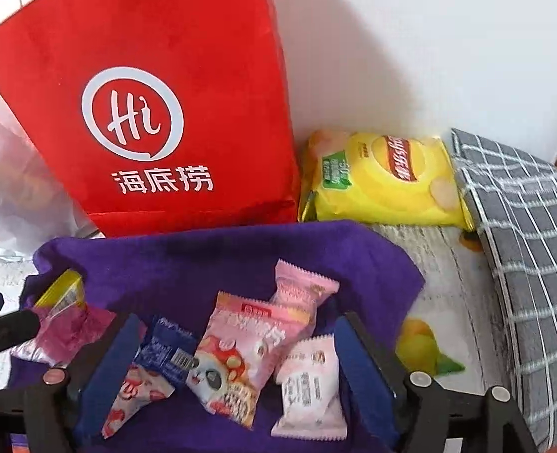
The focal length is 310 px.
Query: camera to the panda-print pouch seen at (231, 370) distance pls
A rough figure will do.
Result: 19 cm
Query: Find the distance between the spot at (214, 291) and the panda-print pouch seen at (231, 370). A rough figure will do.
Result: 9 cm
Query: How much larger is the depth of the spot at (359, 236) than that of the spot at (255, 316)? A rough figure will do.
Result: 4 cm
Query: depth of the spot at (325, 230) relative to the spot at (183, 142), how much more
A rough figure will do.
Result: 5 cm
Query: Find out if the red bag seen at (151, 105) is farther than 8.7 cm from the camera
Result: yes
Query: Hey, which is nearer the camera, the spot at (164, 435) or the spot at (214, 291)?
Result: the spot at (164, 435)
